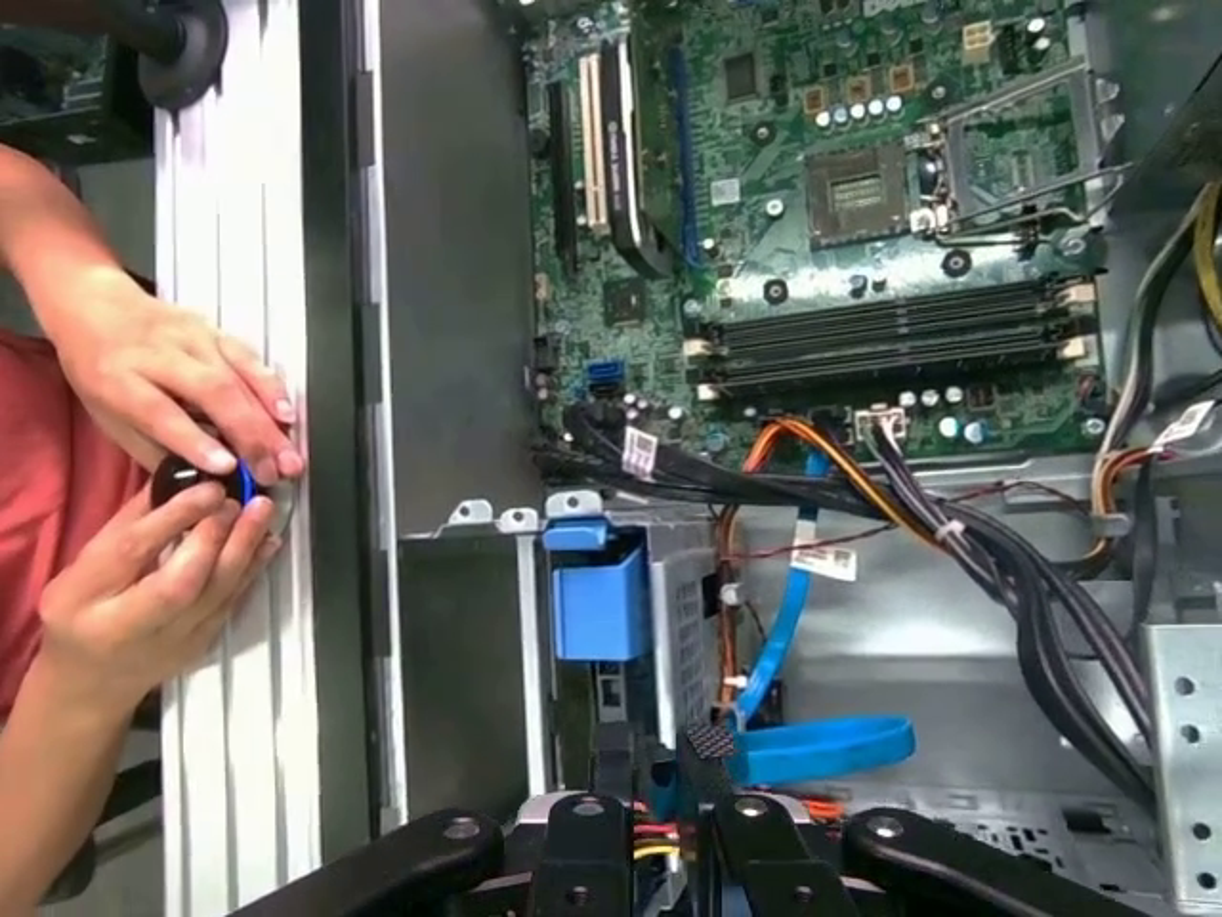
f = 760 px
> Taking the blue plastic block located at (x=600, y=587) as the starting point, is the small white sticker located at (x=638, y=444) up or down in the frame?
Up
> Does moving the blue plastic block located at (x=600, y=587) to where the motherboard located at (x=812, y=209) is mean moving it farther from the camera or closer to the camera?
Farther
> Compared to the motherboard located at (x=812, y=209), which way vertically is the small white sticker in the image, down or up?
Down
> is the motherboard located at (x=812, y=209) left or right of the blue plastic block located at (x=600, y=587) in this picture?
Right
> Is the blue plastic block located at (x=600, y=587) too wide for the jaws at an opening of 49 millimeters? Yes or no?
No
